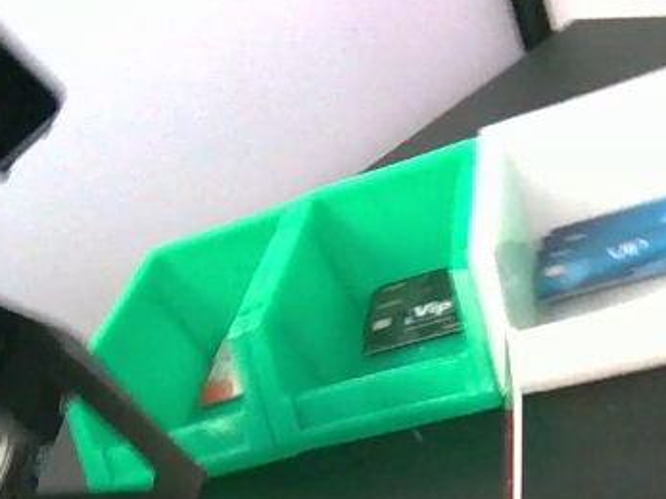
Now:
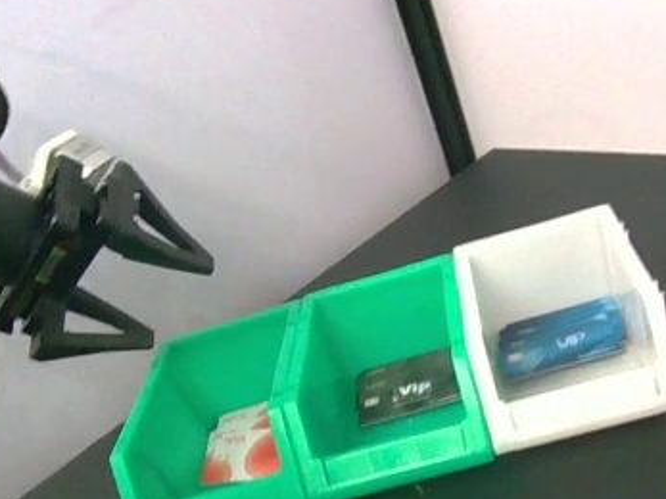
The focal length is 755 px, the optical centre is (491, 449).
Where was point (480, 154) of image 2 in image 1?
[559, 25]
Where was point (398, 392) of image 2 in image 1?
[412, 313]
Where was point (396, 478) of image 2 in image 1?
[387, 422]
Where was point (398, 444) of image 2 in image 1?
[384, 380]
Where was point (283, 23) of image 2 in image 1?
out of view
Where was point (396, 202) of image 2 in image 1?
[459, 89]
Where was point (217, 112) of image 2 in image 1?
out of view
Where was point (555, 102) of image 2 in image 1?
out of view
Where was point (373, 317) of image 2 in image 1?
[387, 220]
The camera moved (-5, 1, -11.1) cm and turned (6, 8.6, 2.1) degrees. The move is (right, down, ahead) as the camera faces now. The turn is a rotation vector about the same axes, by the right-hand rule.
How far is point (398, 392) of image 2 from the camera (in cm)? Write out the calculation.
Same point in image 1: (412, 313)
Lens distortion: small
Corrected for the turn = (412, 313) rotated by (-6, -8.6, -2.1) degrees = (293, 396)
Disparity in x = 293 − 398 = -105 px
Pixels from centre = 293 − 491 = -198 px
Depth = (focal length × move right − pixels from centre × move ahead) ÷ disparity = (755 × (-5) − (-198) × (-11.1)) ÷ (-105) = (-3775 − 2197.8) ÷ (-105) = -5972.8 ÷ (-105) = 56.9 cm
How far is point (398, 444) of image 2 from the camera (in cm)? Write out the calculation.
Same point in image 1: (384, 380)
Lens distortion: small
Corrected for the turn = (384, 380) rotated by (-6, -8.6, -2.1) degrees = (264, 465)
Disparity in x = 264 − 398 = -134 px
Pixels from centre = 264 − 491 = -227 px
Depth = (focal length × move right − pixels from centre × move ahead) ÷ disparity = (755 × (-5) − (-227) × (-11.1)) ÷ (-134) = (-3775 − 2519.7) ÷ (-134) = -6294.7 ÷ (-134) = 47.0 cm
